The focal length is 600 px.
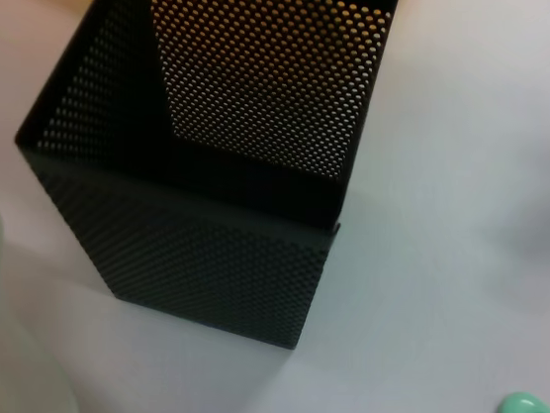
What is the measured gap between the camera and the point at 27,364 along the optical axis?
0.187 meters

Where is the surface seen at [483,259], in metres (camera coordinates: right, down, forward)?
(0.084, 0.022, 0.245)

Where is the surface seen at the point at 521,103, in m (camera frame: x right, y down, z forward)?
(0.113, -0.047, 0.281)

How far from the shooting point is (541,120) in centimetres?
27.8

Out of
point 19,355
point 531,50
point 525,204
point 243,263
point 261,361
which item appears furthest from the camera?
point 531,50

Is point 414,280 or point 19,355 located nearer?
point 19,355

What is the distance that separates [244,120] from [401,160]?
76mm

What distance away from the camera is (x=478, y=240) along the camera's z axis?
24.9 centimetres

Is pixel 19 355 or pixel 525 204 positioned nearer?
pixel 19 355

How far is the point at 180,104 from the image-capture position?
0.232m

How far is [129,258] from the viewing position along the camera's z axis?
18.0cm

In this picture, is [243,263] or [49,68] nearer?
[243,263]

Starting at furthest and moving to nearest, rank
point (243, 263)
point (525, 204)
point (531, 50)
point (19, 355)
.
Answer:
1. point (531, 50)
2. point (525, 204)
3. point (19, 355)
4. point (243, 263)

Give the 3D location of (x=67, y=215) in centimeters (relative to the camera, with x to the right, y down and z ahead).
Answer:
(-5.4, 0.2, 15.8)

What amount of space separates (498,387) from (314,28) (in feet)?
0.474

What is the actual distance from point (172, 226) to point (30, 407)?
0.078 m

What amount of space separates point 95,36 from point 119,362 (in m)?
0.119

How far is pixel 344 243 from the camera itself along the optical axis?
0.246m

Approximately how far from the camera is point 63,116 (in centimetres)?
15.3

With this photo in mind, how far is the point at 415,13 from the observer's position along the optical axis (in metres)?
0.302

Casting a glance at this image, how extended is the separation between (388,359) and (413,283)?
0.032 metres

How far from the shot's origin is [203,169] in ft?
0.827

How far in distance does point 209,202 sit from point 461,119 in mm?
180
